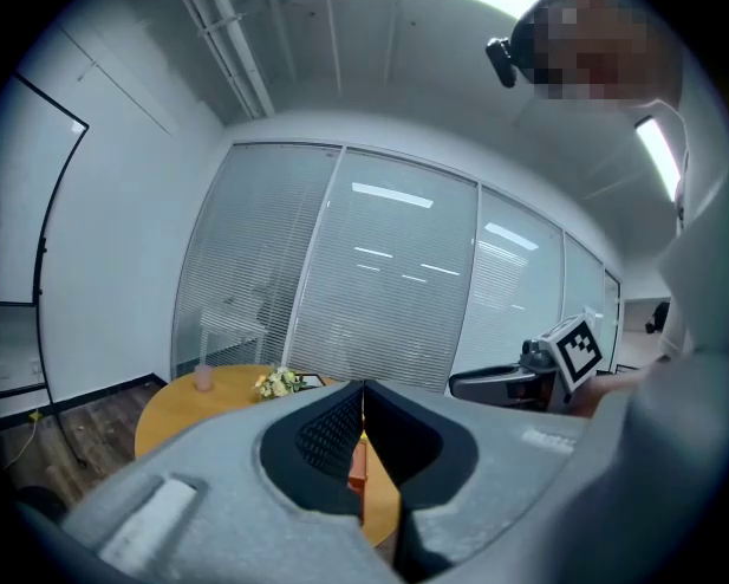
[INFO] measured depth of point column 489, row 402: 0.159 m
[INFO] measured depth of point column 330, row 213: 1.180 m
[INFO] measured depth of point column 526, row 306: 1.156 m
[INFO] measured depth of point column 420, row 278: 1.156 m
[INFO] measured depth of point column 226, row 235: 1.166 m
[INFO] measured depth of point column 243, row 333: 1.120 m
